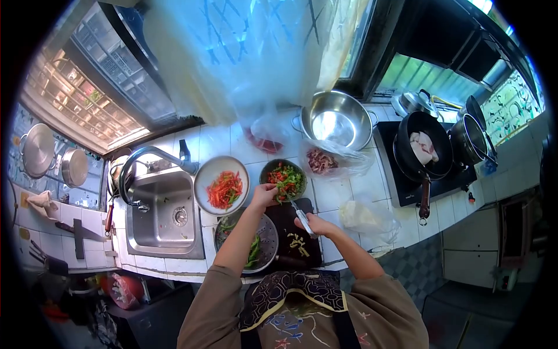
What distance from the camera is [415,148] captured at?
55.0cm

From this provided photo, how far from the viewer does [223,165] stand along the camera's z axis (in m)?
0.645

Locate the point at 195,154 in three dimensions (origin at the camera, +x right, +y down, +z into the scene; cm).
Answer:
(-38.9, -11.3, 73.8)

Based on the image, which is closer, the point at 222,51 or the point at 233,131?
the point at 222,51

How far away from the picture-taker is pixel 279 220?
2.027ft

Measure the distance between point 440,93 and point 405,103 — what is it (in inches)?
17.24

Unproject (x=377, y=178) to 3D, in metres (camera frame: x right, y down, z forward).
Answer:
(0.391, -0.004, 0.660)

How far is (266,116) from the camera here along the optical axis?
599mm

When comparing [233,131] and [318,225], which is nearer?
[318,225]

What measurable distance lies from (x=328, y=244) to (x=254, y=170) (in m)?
0.404

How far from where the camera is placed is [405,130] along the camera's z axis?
51.1 cm

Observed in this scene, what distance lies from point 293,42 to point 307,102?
0.270 m

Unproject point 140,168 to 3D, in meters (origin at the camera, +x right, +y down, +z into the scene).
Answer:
(-0.752, -0.060, 0.732)

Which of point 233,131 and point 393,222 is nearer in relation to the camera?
point 393,222

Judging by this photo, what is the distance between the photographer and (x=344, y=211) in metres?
0.631

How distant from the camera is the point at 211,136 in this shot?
29.57 inches

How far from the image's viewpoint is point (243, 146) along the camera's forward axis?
0.716 metres

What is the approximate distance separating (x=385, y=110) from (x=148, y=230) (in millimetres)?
1448

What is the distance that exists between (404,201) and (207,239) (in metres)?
0.779

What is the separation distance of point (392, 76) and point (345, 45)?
491 millimetres

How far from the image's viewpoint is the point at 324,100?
2.039 ft
